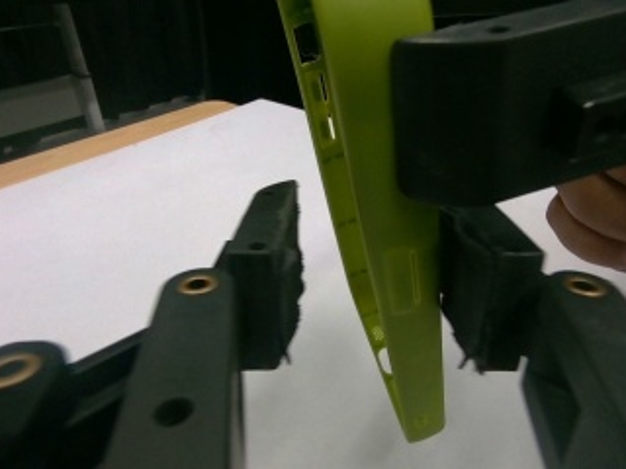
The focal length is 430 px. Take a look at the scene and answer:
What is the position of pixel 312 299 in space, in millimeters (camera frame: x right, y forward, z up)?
(0, 271, -42)

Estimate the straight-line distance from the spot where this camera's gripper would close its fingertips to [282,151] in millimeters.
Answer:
358

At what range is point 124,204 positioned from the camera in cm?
36.1

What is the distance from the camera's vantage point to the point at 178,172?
40.8 cm

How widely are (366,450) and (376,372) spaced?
4.3 cm

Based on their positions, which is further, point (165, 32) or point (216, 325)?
point (165, 32)

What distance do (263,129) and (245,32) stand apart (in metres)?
0.974

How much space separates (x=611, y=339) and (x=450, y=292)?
0.037 meters

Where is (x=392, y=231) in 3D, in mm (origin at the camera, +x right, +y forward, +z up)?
(16, 86, 1)

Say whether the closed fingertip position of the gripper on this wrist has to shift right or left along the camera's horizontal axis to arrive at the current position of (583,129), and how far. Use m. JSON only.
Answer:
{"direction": "right", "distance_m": 0.028}

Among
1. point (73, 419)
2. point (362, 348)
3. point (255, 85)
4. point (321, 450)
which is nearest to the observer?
point (73, 419)

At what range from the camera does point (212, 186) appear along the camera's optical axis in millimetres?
389

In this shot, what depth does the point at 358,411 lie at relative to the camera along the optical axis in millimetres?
207

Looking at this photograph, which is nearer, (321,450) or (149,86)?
(321,450)

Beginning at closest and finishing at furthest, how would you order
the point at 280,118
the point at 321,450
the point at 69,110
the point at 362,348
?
the point at 321,450, the point at 362,348, the point at 280,118, the point at 69,110

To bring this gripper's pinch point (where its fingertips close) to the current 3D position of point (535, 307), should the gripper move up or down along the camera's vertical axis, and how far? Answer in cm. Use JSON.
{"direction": "down", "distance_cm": 1.9}

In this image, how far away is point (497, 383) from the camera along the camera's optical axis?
0.220 meters

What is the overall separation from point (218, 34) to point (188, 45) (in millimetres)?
1213

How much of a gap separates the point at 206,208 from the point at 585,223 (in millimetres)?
291

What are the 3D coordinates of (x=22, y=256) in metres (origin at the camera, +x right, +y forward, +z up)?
(-0.200, 0.303, -0.016)

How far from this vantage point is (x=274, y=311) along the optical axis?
3.23 inches

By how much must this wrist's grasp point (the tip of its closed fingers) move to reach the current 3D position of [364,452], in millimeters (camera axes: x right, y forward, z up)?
(12, 83, -104)

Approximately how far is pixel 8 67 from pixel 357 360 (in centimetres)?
200.6

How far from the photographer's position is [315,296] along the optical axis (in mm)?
273

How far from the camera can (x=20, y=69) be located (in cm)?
171.6

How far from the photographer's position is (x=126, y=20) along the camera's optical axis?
2104mm

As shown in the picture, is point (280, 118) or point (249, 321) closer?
point (249, 321)
